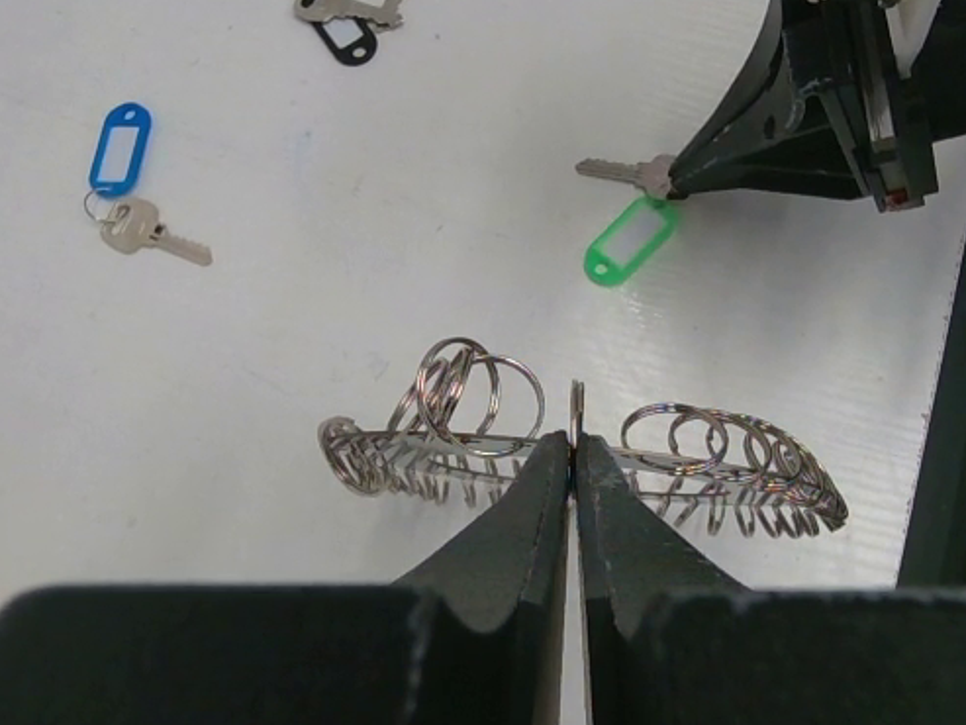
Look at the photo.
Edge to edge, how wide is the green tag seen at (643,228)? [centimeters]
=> The real-world width of the green tag seen at (643,228) is close to 2.2 cm.
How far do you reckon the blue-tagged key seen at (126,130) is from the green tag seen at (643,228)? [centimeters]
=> The direct distance between the blue-tagged key seen at (126,130) and the green tag seen at (643,228) works out to 24.4 cm.
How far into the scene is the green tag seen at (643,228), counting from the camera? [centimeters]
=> The green tag seen at (643,228) lies at roughly 33.9 cm from the camera.
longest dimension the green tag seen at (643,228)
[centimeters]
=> The length of the green tag seen at (643,228) is about 4.9 cm.
